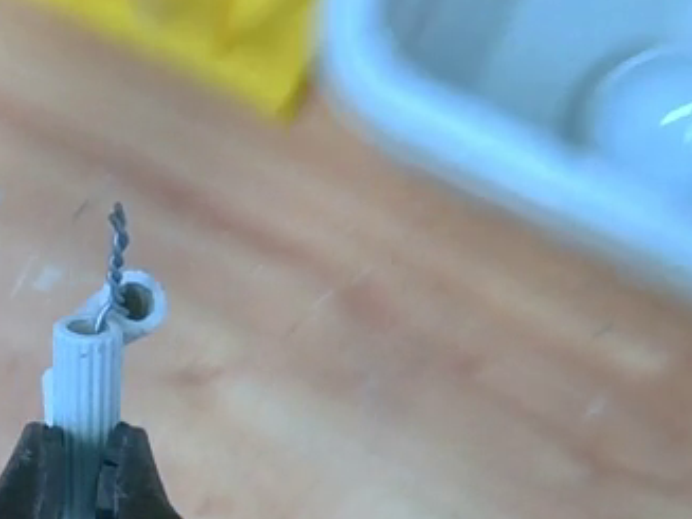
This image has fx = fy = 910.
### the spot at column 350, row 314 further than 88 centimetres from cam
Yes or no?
no

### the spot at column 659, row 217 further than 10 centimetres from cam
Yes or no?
yes

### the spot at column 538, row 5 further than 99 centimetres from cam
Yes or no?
no

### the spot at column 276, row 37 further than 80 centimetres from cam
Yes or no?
no

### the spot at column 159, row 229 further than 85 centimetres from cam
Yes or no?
no

